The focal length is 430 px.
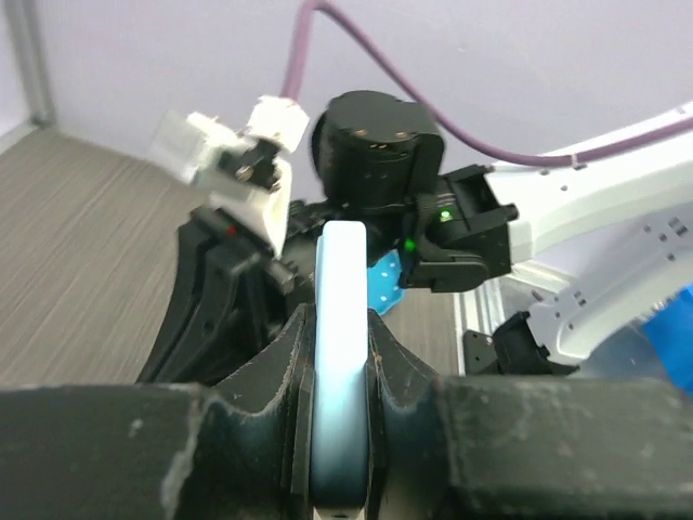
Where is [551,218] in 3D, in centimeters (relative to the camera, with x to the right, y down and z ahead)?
(13.5, -2.9, 28.1)

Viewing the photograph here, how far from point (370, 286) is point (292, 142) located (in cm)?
45.7

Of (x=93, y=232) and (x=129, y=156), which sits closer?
(x=93, y=232)

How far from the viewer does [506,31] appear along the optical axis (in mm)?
547

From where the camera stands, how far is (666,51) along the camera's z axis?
542 mm

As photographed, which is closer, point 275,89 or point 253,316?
point 253,316

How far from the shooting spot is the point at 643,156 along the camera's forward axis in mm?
275

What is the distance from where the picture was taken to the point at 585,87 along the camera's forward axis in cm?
58.2

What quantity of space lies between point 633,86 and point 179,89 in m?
0.65

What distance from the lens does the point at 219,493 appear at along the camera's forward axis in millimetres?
37

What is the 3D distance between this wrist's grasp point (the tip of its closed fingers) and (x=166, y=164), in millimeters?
108

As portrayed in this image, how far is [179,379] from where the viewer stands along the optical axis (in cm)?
22.7

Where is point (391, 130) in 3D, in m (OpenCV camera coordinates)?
(0.024, -0.072, 0.232)

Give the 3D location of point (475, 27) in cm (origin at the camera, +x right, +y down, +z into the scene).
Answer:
(16.7, -30.5, 54.8)

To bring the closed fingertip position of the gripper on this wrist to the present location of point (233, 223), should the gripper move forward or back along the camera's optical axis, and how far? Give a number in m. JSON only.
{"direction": "forward", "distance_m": 0.080}

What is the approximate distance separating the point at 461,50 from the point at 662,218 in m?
0.34

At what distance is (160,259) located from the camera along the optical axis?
1.844ft

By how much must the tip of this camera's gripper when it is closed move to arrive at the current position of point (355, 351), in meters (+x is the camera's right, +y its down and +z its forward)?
(0.005, 0.001, -0.056)

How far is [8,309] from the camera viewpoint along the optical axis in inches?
17.98

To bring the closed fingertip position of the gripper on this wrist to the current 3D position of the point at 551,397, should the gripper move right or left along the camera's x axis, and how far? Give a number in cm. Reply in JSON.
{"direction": "right", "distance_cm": 2.0}

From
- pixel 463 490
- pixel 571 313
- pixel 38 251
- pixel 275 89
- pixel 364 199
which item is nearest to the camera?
pixel 463 490

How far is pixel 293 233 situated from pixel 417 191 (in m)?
0.08

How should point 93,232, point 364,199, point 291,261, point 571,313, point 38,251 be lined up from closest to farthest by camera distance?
point 291,261
point 364,199
point 571,313
point 38,251
point 93,232

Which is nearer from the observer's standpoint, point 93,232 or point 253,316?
point 253,316

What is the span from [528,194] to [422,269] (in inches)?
3.46

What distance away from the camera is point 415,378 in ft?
0.27

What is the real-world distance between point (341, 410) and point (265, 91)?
62.5 centimetres
